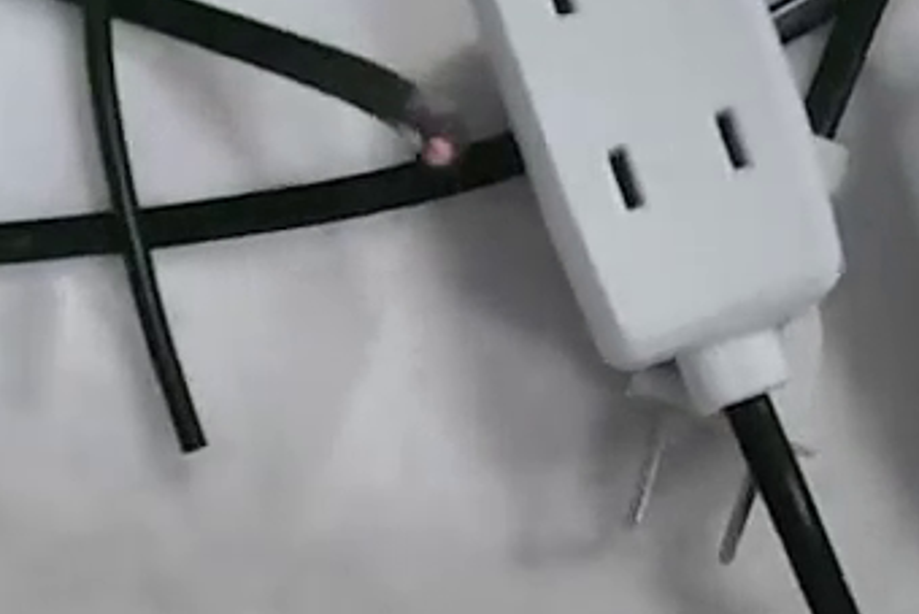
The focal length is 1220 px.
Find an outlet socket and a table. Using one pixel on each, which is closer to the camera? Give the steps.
Outlet socket: pixel (655, 123), depth ≈ 13.1 cm
Table: pixel (36, 612), depth ≈ 15.7 cm
Comparison: 13.1 < 15.7
Answer: outlet socket
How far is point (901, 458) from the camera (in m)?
0.159
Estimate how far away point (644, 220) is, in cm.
13.1
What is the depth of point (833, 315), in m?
0.158
